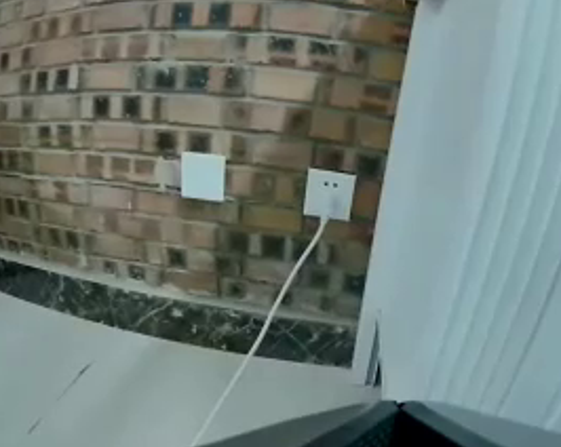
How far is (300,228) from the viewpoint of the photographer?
59.6cm

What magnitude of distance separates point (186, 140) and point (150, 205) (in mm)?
157

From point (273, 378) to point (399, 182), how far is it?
0.47 meters

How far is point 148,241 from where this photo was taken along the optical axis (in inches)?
27.29

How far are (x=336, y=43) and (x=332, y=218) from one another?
302 mm

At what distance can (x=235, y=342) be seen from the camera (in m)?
0.69

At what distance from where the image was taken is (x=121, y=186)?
0.67 meters

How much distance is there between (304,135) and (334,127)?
5.3 cm

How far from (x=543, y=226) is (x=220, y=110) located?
56.0cm

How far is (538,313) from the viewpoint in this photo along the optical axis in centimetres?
10.0

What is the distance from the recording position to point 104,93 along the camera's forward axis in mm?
625

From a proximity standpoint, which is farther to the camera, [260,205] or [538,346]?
[260,205]

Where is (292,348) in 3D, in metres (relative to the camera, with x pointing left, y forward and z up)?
(-0.016, 0.666, -0.269)

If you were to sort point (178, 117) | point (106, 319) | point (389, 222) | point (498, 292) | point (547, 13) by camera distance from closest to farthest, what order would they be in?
point (547, 13) → point (498, 292) → point (389, 222) → point (178, 117) → point (106, 319)

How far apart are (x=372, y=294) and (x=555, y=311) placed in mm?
473

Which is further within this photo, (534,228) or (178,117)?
(178,117)

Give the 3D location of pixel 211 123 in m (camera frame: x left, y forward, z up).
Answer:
(0.127, 0.583, 0.178)

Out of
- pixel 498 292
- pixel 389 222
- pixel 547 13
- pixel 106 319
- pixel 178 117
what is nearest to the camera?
pixel 547 13

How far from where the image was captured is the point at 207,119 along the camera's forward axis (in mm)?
583

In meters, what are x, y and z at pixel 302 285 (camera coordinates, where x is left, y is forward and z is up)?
(-0.041, 0.630, -0.123)

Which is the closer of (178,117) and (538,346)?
(538,346)

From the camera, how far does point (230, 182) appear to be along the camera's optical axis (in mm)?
605

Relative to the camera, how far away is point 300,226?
594 millimetres
